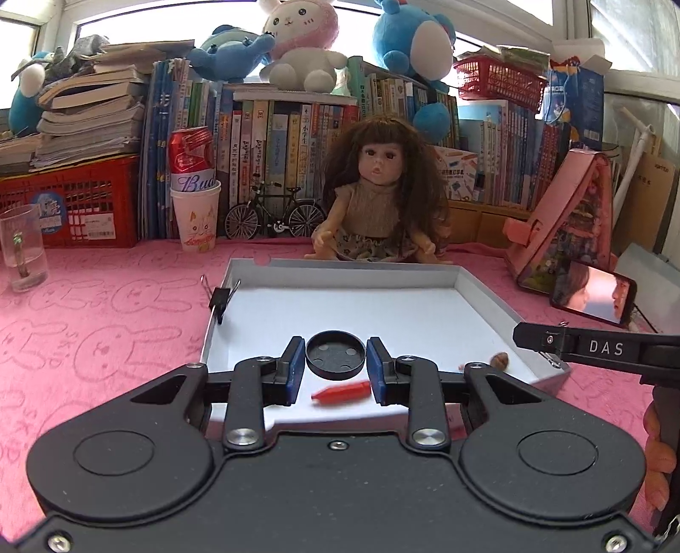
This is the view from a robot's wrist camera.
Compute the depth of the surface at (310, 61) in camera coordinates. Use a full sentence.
Seen from the camera, the surface at (310, 61) lies at a depth of 48.3 centimetres.
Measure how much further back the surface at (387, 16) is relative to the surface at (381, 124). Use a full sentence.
How much farther the surface at (387, 16) is than the surface at (381, 124) from the camera: 6.1 centimetres.
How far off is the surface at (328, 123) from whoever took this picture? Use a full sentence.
The surface at (328, 123) sits 49.9 centimetres from the camera.
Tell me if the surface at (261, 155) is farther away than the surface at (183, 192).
Yes
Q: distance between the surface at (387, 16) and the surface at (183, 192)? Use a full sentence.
A string stretched from the surface at (387, 16) to the surface at (183, 192) would measure 49.4 centimetres.
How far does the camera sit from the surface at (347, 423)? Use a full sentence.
Seen from the camera, the surface at (347, 423) lies at a depth of 17.0 centimetres.
